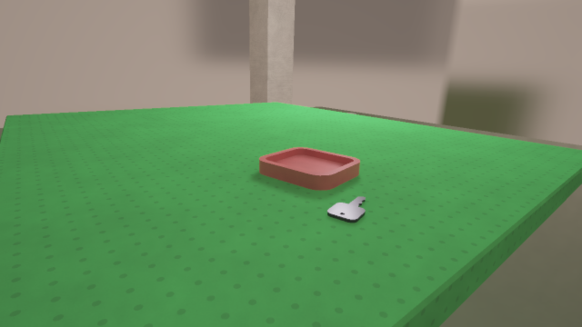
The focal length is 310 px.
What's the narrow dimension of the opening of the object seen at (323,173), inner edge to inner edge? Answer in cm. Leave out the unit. 7.1
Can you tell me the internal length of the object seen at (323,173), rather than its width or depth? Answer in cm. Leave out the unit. 7.9
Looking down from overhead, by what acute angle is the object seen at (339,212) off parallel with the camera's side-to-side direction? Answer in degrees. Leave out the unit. 56
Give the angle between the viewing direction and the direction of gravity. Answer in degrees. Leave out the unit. 73
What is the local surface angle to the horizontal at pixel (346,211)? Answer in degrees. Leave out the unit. 1
